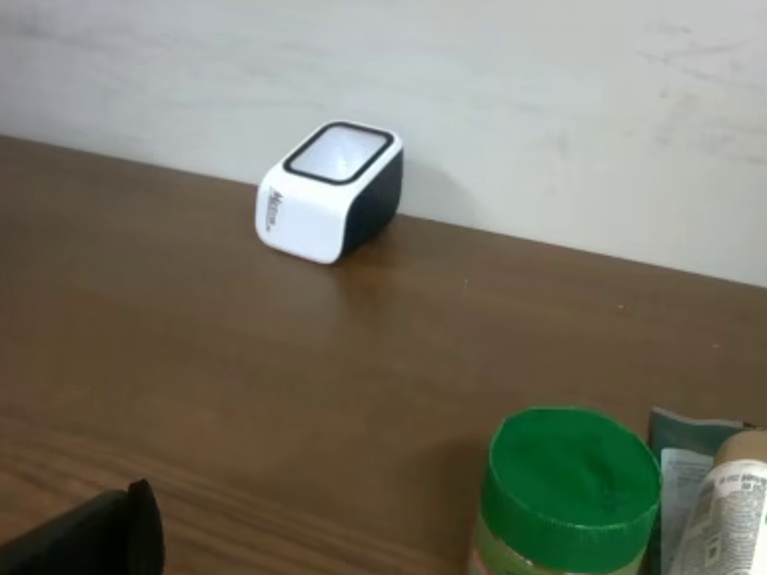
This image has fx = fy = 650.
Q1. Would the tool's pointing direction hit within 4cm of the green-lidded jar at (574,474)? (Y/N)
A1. N

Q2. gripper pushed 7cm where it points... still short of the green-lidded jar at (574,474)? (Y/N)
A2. Y

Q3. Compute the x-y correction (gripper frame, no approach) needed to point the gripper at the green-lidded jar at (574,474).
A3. right 3.8cm; down 8.6cm

